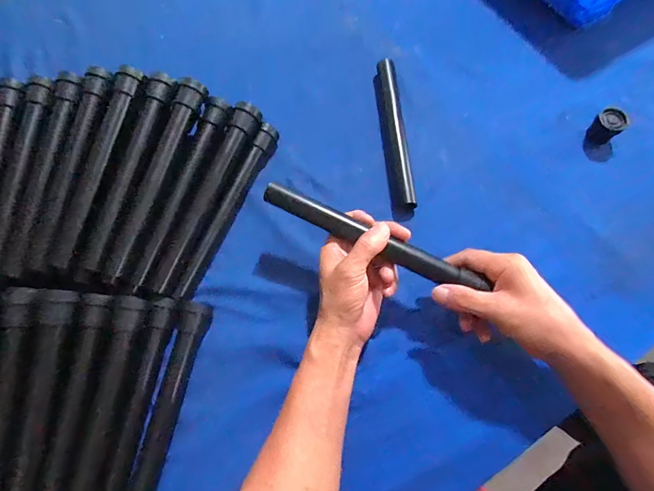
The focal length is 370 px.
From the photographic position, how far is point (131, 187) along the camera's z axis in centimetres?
42.3

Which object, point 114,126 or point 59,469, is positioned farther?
point 114,126

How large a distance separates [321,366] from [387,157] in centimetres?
27.6

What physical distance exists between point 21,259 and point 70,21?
0.457m

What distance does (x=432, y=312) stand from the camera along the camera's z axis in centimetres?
41.4

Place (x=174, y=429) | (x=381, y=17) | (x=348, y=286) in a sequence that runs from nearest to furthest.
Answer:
1. (x=348, y=286)
2. (x=174, y=429)
3. (x=381, y=17)

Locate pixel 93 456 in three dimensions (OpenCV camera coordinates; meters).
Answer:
(-0.229, 0.207, 0.363)

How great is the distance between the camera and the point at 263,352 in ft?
1.390

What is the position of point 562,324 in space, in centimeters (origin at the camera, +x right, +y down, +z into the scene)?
(20.2, 6.8, 31.7)

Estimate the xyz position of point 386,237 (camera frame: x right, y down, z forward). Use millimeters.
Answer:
(58, -8, 362)

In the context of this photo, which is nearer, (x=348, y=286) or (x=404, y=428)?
(x=348, y=286)

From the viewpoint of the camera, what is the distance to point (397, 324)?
1.351 ft

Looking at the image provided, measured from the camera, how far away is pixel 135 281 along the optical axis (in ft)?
1.310

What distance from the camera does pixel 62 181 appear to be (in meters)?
0.421

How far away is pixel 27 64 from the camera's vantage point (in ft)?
1.893

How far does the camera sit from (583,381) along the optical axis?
1.065 feet

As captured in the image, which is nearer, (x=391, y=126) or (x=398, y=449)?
(x=398, y=449)

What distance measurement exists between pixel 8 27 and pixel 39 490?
2.256ft

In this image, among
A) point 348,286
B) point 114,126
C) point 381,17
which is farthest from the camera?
point 381,17

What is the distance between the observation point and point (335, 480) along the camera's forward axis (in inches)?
13.53

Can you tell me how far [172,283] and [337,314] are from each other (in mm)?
193

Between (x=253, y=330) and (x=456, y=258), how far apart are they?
23.8cm

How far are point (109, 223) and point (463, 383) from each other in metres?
0.423
